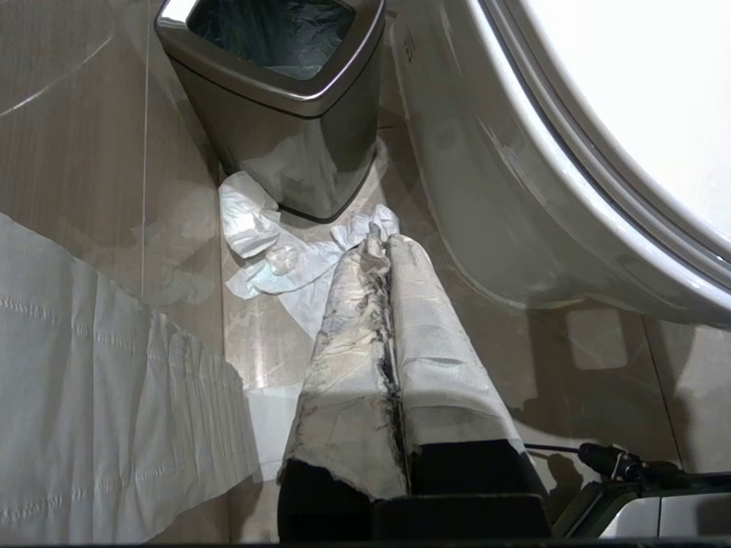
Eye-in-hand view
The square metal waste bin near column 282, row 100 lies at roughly 0.505 metres from the camera.
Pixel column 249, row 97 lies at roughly 0.527 metres from the camera.
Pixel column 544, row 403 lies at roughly 0.680 metres from the camera.
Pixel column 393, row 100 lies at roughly 0.852 metres from the camera.
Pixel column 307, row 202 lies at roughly 0.711 metres from the camera.
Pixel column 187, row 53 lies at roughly 0.515 metres from the camera.
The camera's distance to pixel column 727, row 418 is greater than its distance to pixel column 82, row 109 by 0.342 metres.
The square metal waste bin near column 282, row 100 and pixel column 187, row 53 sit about 0.118 metres from each other.
